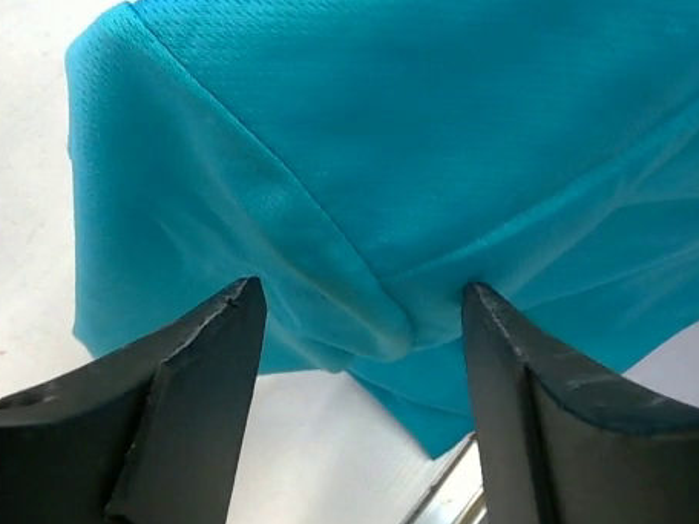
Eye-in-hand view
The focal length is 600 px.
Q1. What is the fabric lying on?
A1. It is lying on a pale, whitish surface.

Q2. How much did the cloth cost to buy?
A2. Can't tell from a photo.

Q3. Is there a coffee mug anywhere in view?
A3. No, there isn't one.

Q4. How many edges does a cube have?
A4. Twelve edges.

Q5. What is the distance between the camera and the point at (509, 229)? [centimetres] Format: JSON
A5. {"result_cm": 13.7}

